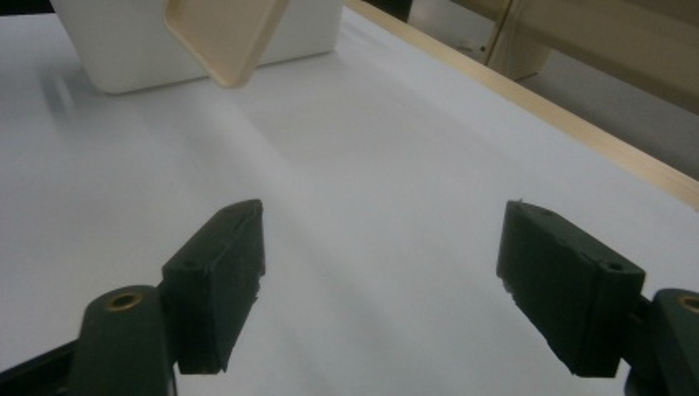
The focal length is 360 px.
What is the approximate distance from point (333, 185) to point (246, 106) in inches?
5.11

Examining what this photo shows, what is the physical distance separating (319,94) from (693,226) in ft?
1.121

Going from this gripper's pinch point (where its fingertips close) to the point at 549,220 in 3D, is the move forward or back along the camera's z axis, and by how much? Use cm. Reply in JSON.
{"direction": "back", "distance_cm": 2.6}

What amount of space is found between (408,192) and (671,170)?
0.306 meters

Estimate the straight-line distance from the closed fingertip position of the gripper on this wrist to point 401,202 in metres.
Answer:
0.163

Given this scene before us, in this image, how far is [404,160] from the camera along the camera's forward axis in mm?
307

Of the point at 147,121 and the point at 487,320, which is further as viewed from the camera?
the point at 147,121

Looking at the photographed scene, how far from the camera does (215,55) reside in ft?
0.748

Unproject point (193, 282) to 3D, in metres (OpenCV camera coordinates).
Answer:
(-0.028, 0.016, 0.066)

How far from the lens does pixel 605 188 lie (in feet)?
1.018

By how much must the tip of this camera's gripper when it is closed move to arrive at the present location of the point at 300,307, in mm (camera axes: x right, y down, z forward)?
(-36, 56, 92)

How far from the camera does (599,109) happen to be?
189.5 cm

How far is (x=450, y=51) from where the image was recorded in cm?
54.0

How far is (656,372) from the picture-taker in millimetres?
61

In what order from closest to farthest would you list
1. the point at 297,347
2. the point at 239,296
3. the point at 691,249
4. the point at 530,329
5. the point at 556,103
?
the point at 239,296 → the point at 297,347 → the point at 530,329 → the point at 691,249 → the point at 556,103

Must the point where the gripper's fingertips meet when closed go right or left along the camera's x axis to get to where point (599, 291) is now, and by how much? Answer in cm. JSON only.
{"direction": "right", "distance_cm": 3.8}

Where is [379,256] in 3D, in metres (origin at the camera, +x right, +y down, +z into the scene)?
(0.021, 0.038, 0.235)

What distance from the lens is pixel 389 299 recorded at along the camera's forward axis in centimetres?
21.4

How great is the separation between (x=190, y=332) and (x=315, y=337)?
13.5 cm

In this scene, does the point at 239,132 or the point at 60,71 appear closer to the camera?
the point at 239,132

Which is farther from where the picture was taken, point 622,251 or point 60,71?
point 60,71

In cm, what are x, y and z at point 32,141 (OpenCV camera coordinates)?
(-24.1, -4.3, 27.1)

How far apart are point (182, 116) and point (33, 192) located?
121 millimetres

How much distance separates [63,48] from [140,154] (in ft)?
0.664

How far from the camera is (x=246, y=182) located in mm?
268

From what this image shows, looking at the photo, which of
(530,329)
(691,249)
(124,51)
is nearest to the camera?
(530,329)

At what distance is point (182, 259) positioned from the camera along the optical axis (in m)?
0.069
